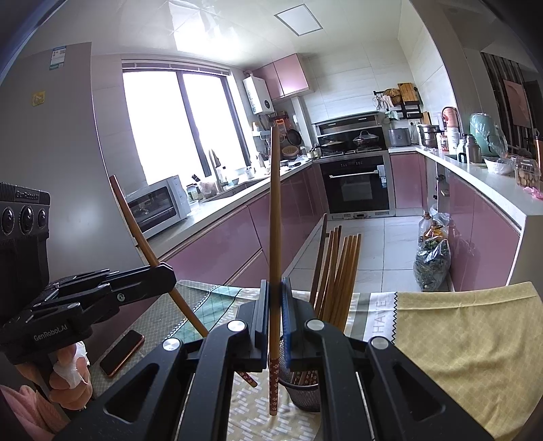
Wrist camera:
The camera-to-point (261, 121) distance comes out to 238.3 centimeters.
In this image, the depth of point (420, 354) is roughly 20.5 centimeters.
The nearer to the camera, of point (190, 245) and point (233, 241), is point (190, 245).
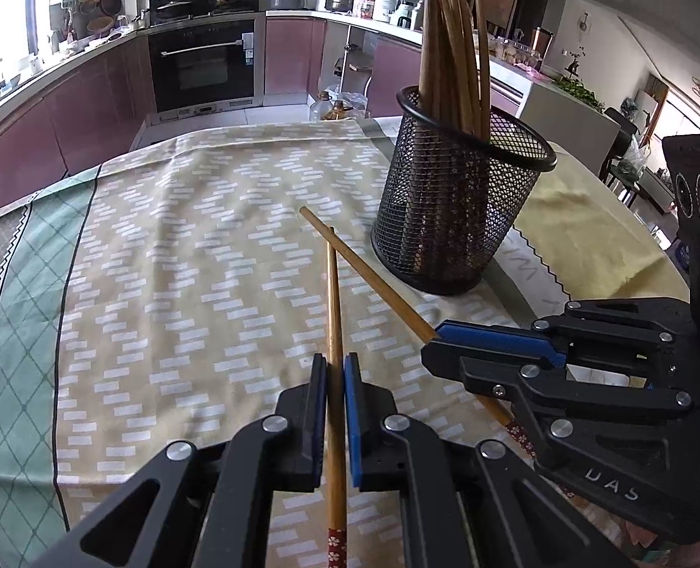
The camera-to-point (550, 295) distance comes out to 19.6 centimeters.
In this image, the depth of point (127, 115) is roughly 134.0 centimeters.
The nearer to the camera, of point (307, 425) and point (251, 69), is point (307, 425).
